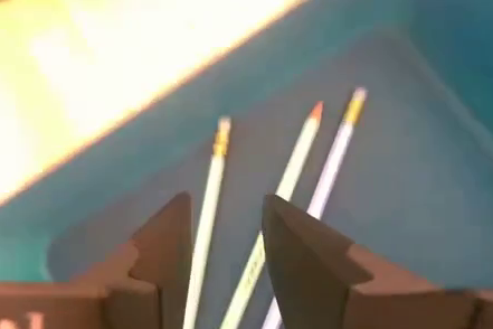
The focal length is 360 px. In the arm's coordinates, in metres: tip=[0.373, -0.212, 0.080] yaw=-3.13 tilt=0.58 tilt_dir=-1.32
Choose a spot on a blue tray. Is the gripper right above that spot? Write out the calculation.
Blue tray: pixel (426, 29)
Going straight down, the gripper lands at: (239, 224)
Offset right in the image ~ 0.097 m
Offset up in the image ~ 0.096 m
Image right, in the arm's axes = (cos(yaw), sin(yaw)) = (cos(-3.13), sin(-3.13)) = (-1.000, -0.012)
Image up, in the arm's axes = (-sin(yaw), cos(yaw)) = (0.012, -1.000)
Move = offset right * image right + offset up * image up = 0.097 * (-1.000, -0.012) + 0.096 * (0.012, -1.000) = (-0.096, -0.097) m
Target = tip + move = (0.373, -0.212) + (-0.096, -0.097) = (0.277, -0.309) m
Length of the move = sqrt((-0.096)**2 + (-0.097)**2) = 0.136 m
Lined up (within 0.02 m)? 0.136 >= 0.02, so no
